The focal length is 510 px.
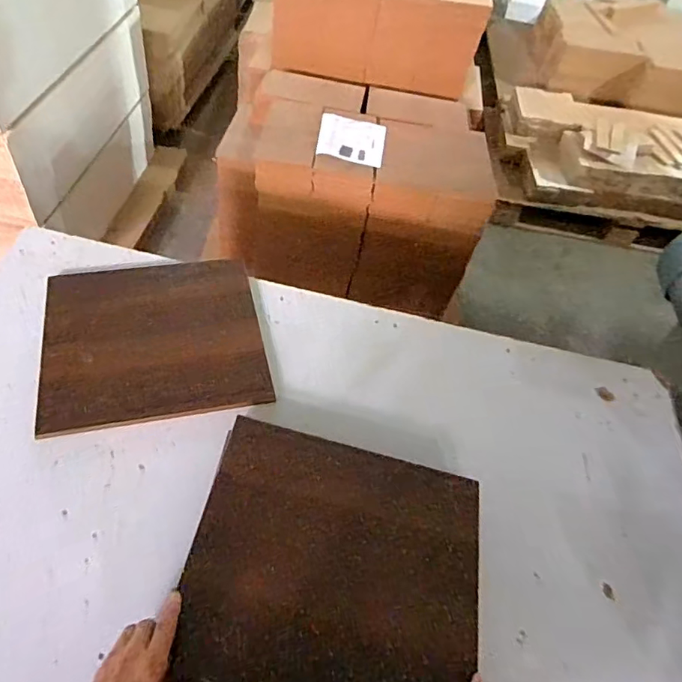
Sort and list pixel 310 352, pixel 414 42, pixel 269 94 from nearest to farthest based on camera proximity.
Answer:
1. pixel 310 352
2. pixel 269 94
3. pixel 414 42

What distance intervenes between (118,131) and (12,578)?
176.7cm

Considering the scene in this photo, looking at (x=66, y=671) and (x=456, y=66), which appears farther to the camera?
(x=456, y=66)

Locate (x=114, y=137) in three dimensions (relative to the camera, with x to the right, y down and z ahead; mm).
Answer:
(-887, -797, 1841)

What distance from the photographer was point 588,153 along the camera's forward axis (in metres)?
2.552

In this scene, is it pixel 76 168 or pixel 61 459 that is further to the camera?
pixel 76 168

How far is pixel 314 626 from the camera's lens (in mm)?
623

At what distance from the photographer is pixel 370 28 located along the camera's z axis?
1.751 meters

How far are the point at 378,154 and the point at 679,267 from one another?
2.571 ft

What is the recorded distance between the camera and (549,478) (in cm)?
79.8

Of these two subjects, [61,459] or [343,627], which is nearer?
[343,627]

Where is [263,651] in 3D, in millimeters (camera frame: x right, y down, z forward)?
(-91, 346, 604)

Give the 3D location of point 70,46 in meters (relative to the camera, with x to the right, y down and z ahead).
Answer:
(-0.840, -0.913, 1.417)

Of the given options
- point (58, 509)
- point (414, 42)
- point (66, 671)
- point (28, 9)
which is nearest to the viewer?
point (66, 671)

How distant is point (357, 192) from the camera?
1.453m

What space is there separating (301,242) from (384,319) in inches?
29.31

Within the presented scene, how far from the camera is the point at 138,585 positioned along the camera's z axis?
0.648 metres

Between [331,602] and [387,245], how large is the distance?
1095 mm

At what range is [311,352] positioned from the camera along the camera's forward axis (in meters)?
0.855

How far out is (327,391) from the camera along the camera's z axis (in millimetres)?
817

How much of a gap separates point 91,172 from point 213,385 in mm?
1324

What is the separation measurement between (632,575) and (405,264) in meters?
0.990

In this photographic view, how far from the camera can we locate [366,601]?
63.7 cm
